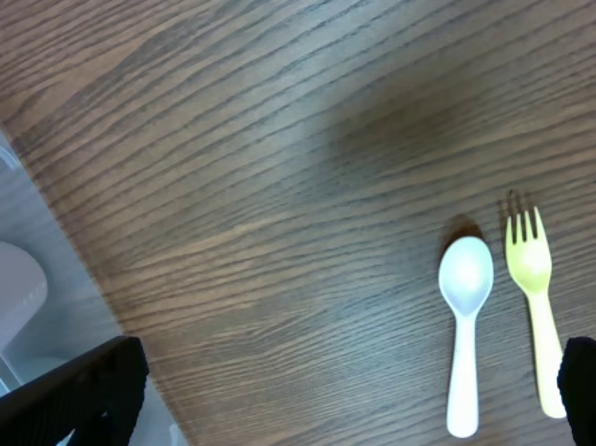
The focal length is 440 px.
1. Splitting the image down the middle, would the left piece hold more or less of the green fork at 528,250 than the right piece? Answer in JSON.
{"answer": "less"}
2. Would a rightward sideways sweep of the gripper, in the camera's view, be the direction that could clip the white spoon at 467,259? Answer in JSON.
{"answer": "yes"}
